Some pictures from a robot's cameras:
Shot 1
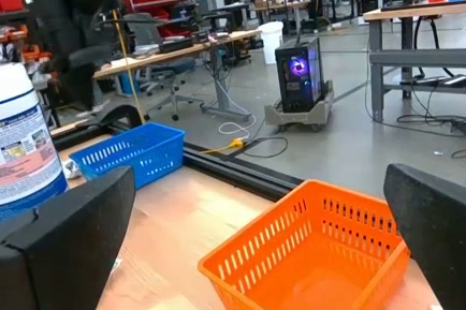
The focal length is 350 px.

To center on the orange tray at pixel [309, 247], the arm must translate right.
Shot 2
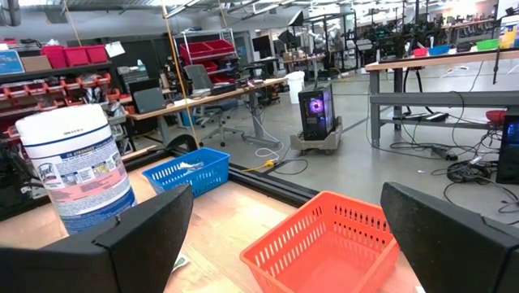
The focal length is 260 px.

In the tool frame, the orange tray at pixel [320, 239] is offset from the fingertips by 6.5 cm to the right, 17.6 cm down and 18.2 cm forward.
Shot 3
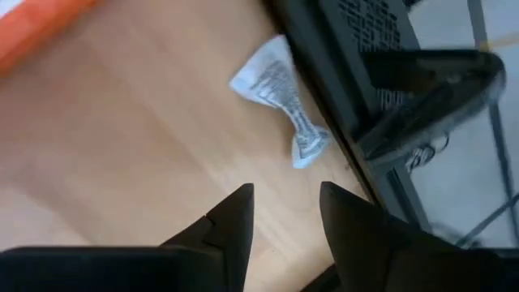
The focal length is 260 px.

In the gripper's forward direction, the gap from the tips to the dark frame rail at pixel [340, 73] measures 1.4 cm.
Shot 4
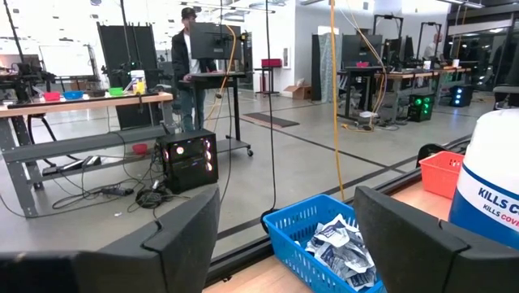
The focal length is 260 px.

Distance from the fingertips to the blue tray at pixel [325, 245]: 23.1 cm.
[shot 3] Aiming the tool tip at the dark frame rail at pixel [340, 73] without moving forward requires 2.2 cm to the right and 4.6 cm up.
